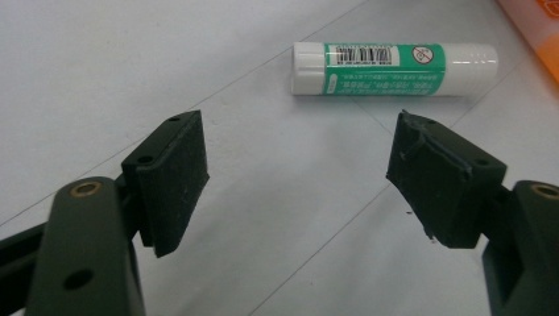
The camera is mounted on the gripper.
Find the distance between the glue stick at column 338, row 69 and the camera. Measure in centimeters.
13.2 cm
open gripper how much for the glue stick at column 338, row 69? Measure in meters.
0.023 m
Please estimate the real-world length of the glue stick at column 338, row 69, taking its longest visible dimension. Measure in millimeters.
96 mm
